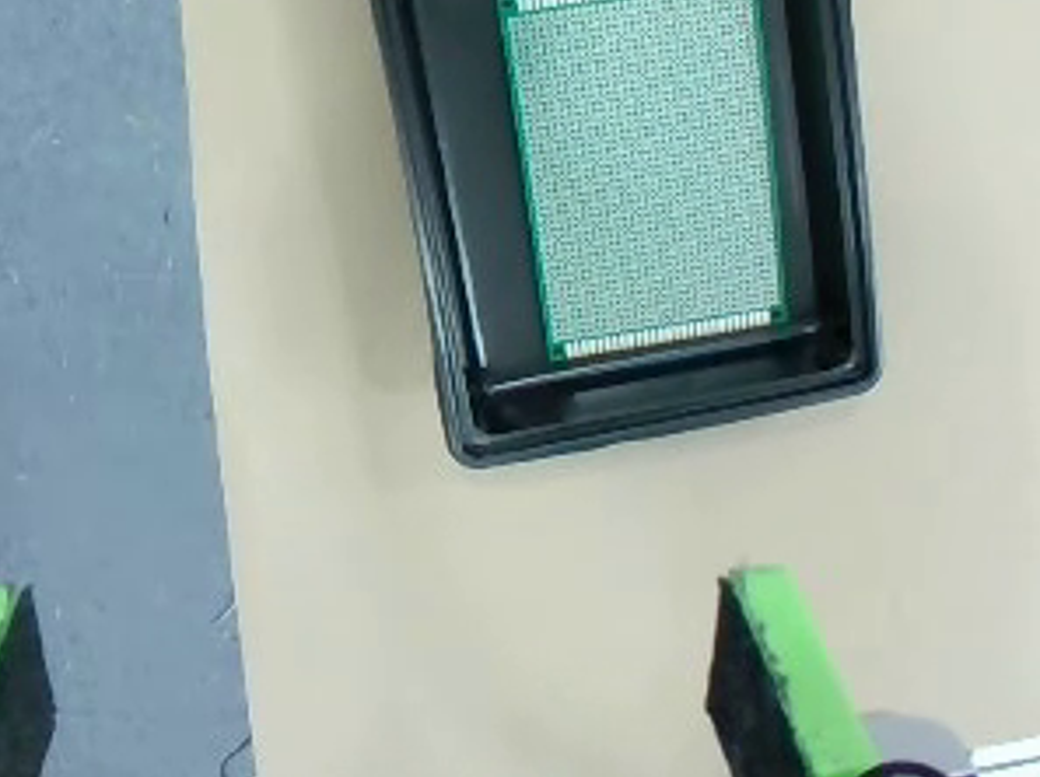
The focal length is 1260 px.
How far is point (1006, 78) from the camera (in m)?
0.38
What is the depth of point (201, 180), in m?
0.39
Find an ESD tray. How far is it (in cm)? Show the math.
Location: (414, 148)
Opposite edges: (403, 158), (851, 77)
Span in pixels = sqrt((851 - 403)^2 + (158 - 77)^2) = 455 px
True span ≈ 13.3 cm
Depth = focal length * true span / span in pixels = 1260 * 13.3 / 455 = 36.8 cm
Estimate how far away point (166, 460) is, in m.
1.41
